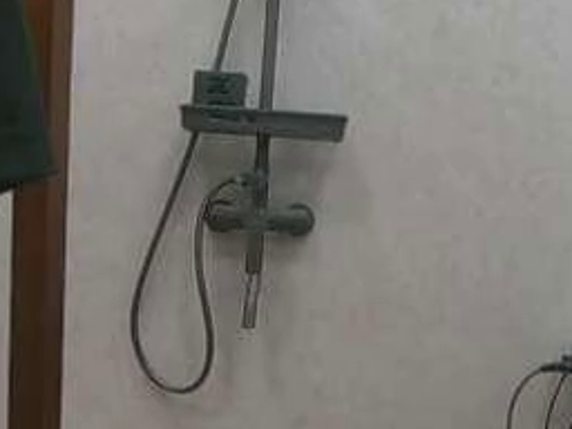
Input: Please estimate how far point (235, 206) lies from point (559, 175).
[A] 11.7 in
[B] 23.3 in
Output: B
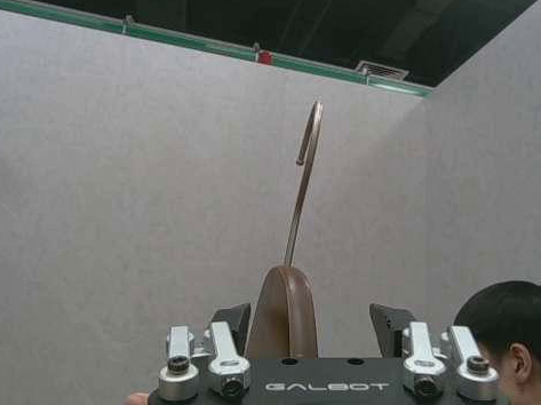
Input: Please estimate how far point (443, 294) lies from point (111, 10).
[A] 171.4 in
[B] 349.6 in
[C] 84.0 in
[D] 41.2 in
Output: A
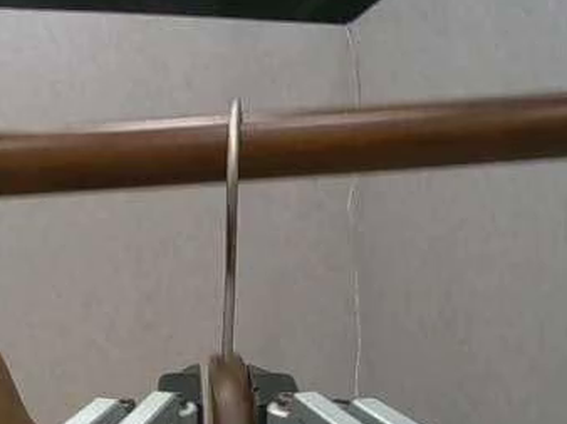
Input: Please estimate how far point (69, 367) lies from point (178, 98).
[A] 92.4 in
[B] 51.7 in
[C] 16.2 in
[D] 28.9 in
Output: D
